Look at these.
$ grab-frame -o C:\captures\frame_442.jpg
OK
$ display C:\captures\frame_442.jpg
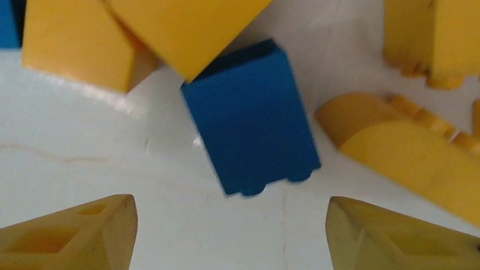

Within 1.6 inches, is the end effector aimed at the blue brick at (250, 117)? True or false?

True

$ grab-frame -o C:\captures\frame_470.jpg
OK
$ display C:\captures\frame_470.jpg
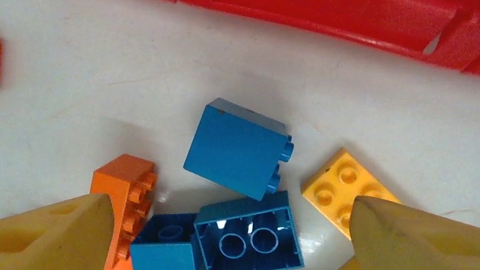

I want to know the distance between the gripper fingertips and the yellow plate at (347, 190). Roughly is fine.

About 3 inches

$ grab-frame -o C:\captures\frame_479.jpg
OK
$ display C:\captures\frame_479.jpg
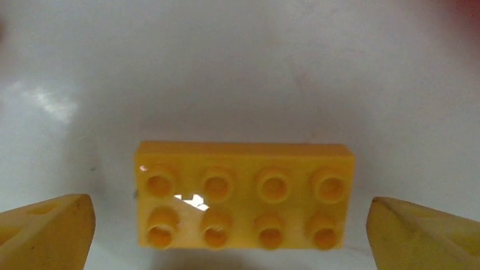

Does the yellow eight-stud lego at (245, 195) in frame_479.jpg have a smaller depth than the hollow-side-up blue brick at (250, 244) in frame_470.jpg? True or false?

True

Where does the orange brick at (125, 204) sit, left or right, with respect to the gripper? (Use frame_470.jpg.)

Left

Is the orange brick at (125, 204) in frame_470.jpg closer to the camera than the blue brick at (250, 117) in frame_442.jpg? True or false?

False

